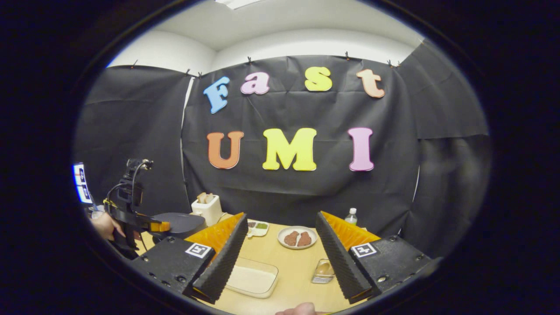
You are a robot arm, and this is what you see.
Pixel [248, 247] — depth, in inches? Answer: 21.0 in
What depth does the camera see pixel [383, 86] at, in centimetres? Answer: 70.5 cm
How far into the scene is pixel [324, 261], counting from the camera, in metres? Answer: 0.412 m
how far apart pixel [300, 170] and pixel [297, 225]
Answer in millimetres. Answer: 435 mm
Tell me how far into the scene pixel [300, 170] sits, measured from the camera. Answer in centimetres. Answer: 86.9 cm
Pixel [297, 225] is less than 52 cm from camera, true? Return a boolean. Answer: false
